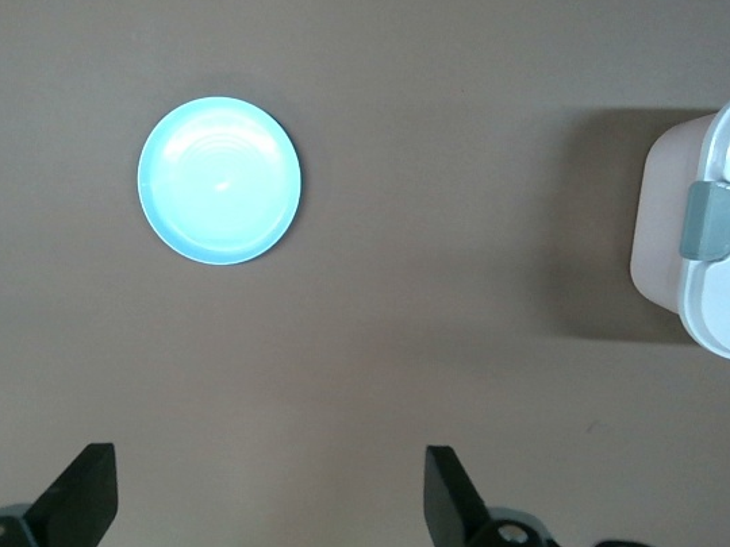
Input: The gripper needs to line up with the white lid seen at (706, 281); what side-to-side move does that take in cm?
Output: 34.7 centimeters to the right.
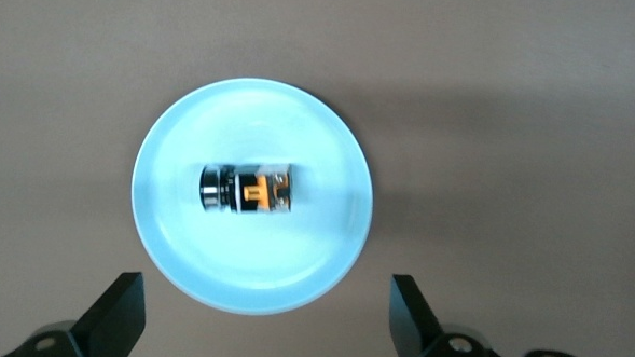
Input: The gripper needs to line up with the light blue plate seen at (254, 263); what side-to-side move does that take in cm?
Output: 2.2 centimeters to the left.
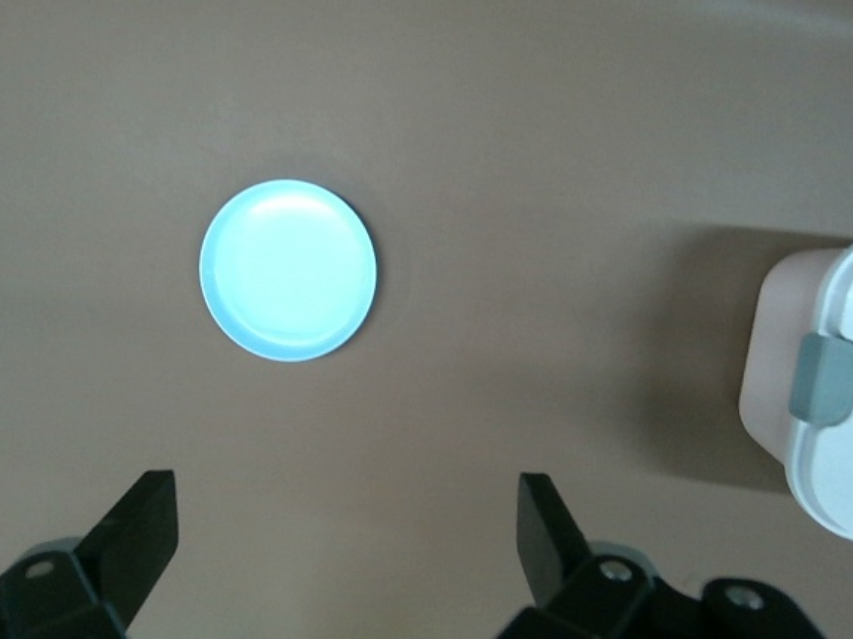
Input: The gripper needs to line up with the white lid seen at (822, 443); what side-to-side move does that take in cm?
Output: 33.2 centimeters to the right.
